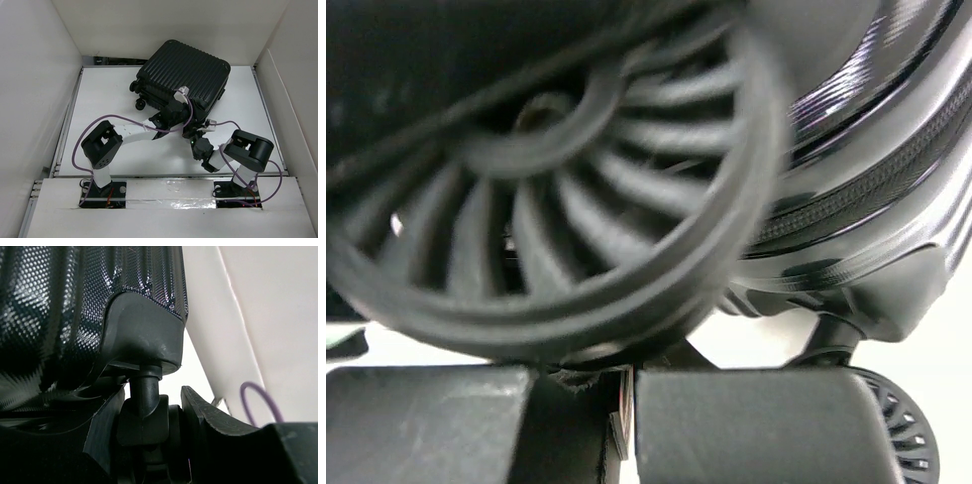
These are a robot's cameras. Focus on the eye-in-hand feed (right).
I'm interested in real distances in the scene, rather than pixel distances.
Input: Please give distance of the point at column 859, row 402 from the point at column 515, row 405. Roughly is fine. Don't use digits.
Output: Three centimetres.
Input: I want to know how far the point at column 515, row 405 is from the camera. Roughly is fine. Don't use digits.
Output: Three centimetres.
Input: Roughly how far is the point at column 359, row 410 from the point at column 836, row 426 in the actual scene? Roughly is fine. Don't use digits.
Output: Four centimetres.
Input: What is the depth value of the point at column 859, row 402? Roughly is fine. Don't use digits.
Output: Three centimetres.
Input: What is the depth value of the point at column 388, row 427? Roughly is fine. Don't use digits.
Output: Three centimetres.
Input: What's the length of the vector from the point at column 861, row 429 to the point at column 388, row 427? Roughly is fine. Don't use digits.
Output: Four centimetres.
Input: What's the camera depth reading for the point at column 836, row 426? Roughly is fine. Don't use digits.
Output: Three centimetres.
